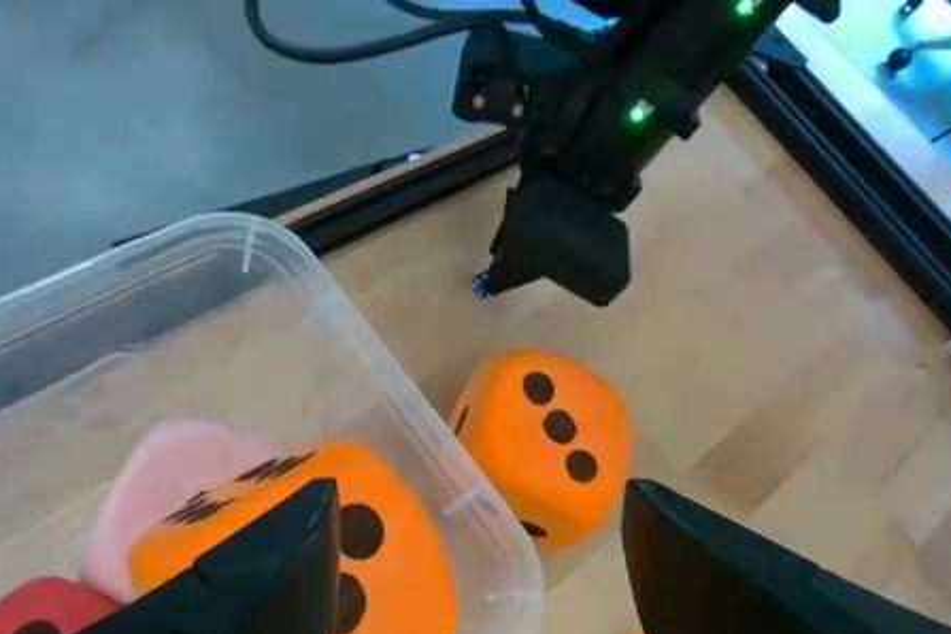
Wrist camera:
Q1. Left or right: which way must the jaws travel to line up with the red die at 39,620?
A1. left

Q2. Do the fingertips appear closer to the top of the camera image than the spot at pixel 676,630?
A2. yes

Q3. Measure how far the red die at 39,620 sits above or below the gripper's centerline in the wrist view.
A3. down: 106 mm

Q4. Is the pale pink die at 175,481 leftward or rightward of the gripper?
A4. left

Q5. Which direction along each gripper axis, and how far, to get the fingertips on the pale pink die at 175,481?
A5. left: 103 mm, down: 71 mm and forward: 146 mm

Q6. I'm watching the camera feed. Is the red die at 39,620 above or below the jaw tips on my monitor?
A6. below

